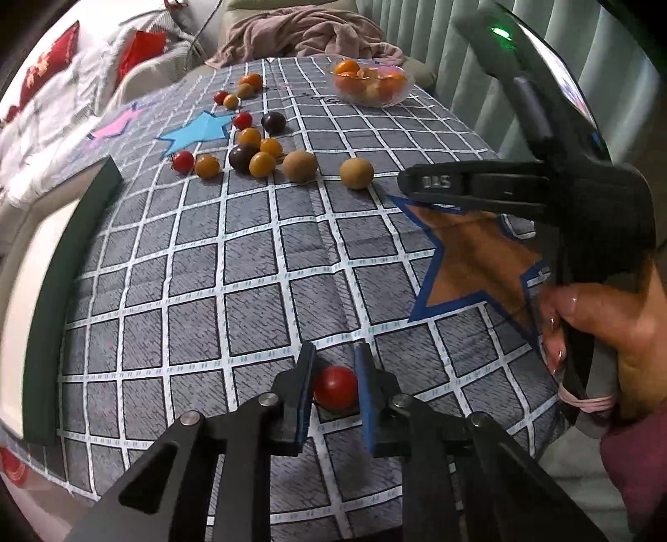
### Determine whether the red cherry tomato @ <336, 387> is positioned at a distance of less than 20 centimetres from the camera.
Yes

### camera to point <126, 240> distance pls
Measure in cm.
15.7 centimetres

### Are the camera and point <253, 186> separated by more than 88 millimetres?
Yes

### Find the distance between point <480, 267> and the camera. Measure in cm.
16.2 centimetres

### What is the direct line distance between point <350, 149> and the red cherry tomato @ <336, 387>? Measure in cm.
20.9 centimetres

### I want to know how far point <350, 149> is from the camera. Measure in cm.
22.2 centimetres

